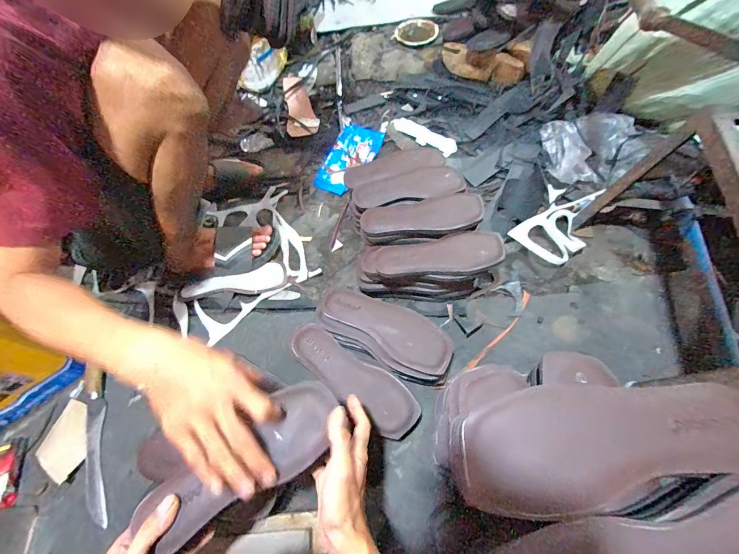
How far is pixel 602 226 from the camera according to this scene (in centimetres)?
75.3

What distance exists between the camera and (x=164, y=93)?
0.41m

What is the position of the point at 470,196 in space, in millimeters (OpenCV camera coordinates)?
(195, -156, 648)

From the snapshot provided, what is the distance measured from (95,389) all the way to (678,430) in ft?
2.79

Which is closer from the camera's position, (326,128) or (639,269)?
(639,269)

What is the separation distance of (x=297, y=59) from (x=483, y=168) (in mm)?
694

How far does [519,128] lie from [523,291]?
1.487ft

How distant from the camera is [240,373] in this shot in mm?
353

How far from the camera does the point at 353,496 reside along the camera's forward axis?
335 mm

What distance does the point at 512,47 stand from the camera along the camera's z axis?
0.90 metres

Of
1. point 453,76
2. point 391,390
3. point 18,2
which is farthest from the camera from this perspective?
point 453,76

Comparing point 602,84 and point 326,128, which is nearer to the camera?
point 602,84

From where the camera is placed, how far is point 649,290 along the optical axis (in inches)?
26.09

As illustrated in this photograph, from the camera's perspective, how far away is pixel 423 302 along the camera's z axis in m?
0.67

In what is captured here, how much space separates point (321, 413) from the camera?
38.4 centimetres

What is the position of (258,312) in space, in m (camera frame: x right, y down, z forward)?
(-0.240, 0.076, 0.712)

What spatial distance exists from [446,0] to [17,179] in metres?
1.30

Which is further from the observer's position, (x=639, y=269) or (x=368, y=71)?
(x=368, y=71)

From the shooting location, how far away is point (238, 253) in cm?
73.0

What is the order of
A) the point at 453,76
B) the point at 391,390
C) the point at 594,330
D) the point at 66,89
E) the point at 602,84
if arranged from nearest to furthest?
the point at 66,89, the point at 391,390, the point at 594,330, the point at 602,84, the point at 453,76

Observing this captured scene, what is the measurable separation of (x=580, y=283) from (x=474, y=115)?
52.9 centimetres

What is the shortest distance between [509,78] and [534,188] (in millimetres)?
354

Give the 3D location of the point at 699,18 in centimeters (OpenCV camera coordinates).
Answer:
(60.3, -47.3, 61.3)
